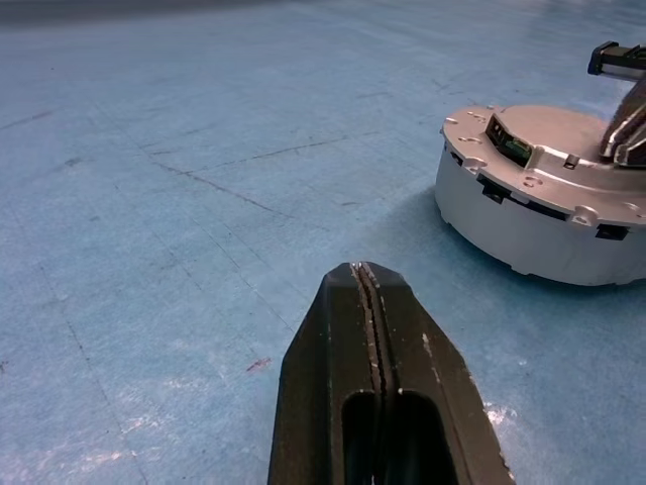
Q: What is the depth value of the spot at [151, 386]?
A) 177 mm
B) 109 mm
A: B) 109 mm
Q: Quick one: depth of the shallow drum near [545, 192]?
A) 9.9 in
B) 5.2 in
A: B) 5.2 in
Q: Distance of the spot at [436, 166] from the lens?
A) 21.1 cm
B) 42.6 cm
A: A) 21.1 cm
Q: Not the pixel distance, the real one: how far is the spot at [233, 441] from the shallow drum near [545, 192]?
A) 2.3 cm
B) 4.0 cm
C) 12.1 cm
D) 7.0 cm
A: C) 12.1 cm
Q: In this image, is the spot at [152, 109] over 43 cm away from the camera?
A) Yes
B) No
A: B) No
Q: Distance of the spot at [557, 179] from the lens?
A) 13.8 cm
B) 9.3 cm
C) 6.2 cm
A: A) 13.8 cm
